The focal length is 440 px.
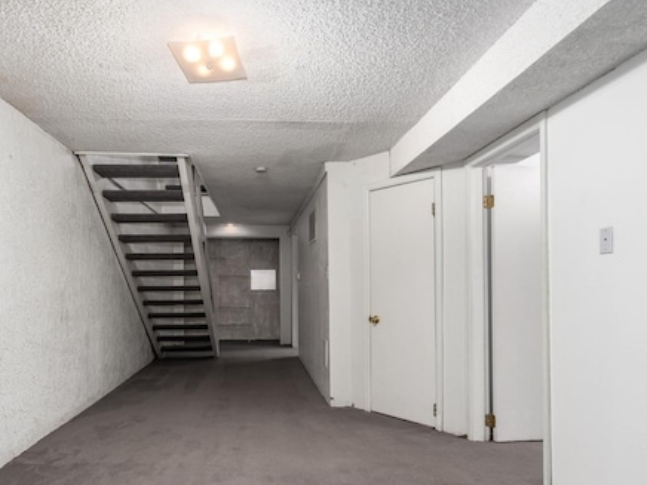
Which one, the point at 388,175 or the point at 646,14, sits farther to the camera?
the point at 388,175

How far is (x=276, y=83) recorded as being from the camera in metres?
2.45

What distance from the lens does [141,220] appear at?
4234 mm

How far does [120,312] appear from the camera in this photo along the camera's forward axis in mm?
4526

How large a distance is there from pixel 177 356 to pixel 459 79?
17.6ft

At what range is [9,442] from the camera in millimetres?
2370

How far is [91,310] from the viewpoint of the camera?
3691 millimetres

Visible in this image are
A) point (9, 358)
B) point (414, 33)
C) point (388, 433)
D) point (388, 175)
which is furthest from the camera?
point (388, 175)

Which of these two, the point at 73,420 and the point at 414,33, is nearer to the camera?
the point at 414,33

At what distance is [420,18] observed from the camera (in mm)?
1915

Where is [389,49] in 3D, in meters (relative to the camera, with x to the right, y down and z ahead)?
(0.29, -0.88, 2.15)

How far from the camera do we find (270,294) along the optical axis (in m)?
8.66

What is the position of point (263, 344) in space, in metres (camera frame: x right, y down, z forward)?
(-1.15, 1.93, 8.11)

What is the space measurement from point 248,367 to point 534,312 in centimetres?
373

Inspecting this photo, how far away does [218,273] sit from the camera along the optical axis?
8541 mm

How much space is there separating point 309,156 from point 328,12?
1.99 m

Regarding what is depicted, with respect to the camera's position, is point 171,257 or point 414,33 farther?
point 171,257

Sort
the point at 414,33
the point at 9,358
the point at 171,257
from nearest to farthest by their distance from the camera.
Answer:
the point at 414,33 < the point at 9,358 < the point at 171,257

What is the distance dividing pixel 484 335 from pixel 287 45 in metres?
2.24

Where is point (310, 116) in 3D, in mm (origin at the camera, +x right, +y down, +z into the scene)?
(-95, -808, 2924)

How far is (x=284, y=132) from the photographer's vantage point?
322 cm

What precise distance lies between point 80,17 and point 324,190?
2.73 m

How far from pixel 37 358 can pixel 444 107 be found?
3.02 meters
